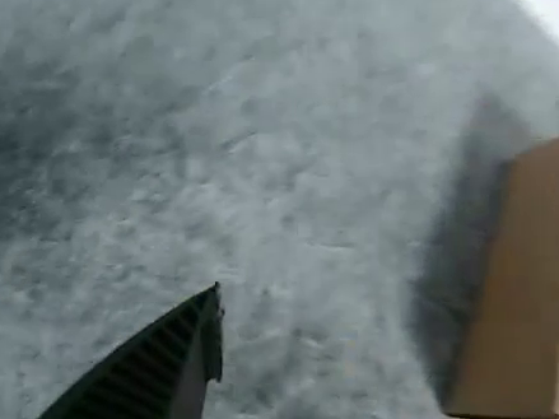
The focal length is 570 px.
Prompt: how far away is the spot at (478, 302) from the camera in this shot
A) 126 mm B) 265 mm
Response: B

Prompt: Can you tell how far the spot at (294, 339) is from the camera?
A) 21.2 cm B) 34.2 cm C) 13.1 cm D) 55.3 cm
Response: A

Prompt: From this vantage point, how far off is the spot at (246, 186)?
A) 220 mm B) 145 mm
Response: A

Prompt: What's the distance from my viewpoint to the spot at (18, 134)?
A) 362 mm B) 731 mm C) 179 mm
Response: C

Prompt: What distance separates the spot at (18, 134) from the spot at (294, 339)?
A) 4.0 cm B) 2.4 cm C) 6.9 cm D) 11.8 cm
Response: D

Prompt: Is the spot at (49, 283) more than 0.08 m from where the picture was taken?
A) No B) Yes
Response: B

